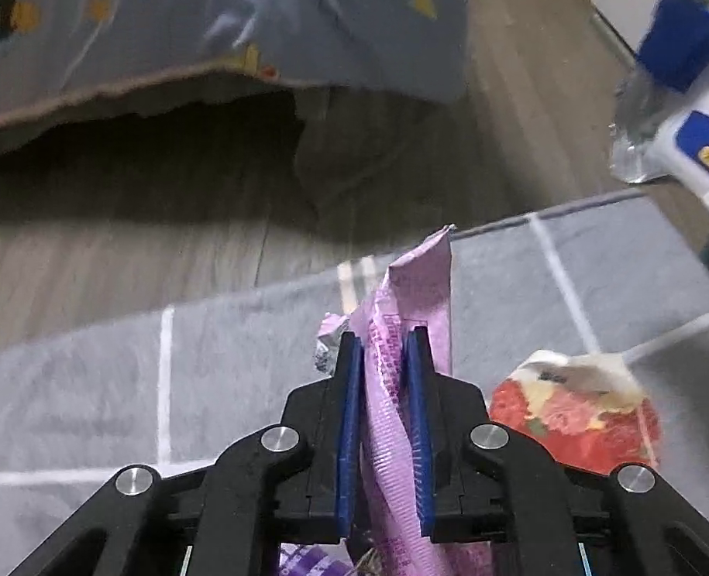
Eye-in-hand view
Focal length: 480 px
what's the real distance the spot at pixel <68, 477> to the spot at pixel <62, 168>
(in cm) 73.9 cm
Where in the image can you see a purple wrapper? <409, 306>
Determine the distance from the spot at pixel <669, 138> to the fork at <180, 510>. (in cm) not in view
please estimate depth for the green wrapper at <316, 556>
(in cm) green wrapper not visible
